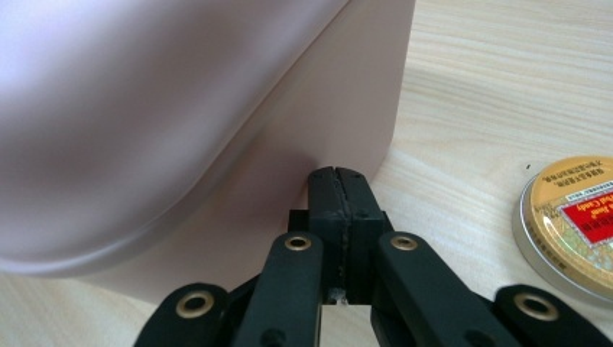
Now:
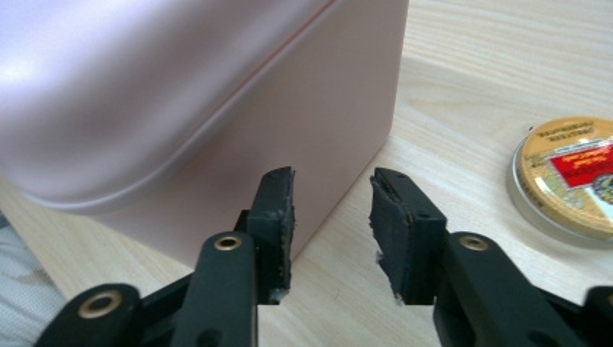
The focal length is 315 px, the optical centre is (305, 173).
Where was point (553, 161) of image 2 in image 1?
[566, 211]
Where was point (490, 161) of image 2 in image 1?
[491, 208]
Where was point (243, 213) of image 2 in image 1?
on the gripper
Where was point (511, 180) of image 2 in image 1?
[518, 230]
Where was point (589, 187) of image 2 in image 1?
[612, 241]
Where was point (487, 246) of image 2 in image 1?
on the gripper
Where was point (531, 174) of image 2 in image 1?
[546, 229]
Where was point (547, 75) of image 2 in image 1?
[534, 106]
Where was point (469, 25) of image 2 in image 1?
[445, 54]
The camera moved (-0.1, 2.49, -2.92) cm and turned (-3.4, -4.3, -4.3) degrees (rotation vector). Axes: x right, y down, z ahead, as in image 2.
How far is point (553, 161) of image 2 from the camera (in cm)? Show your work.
Match in image 1: (566, 211)
Lens distortion: small
Without the rotation = (566, 211) rotated by (3.4, 4.3, 4.3) degrees = (603, 216)
Disparity in y = 216 - 161 = 55 px
Pixels from centre = 216 - 173 = 43 px
Depth = (focal length * move down - pixels from centre * move ahead) / disparity = (315 * 2.49 - 43 * (-2.92)) / 55 = (784.35 - (-125.56)) / 55 = 909.91 / 55 = 16.5 cm
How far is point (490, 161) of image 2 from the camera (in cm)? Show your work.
Match in image 1: (491, 208)
Lens distortion: small
Without the rotation = (491, 208) rotated by (3.4, 4.3, 4.3) degrees = (520, 206)
Disparity in y = 206 - 161 = 45 px
Pixels from centre = 206 - 173 = 33 px
Depth = (focal length * move down - pixels from centre * move ahead) / disparity = (315 * 2.49 - 33 * (-2.92)) / 45 = (784.35 - (-96.36)) / 45 = 880.71 / 45 = 19.6 cm
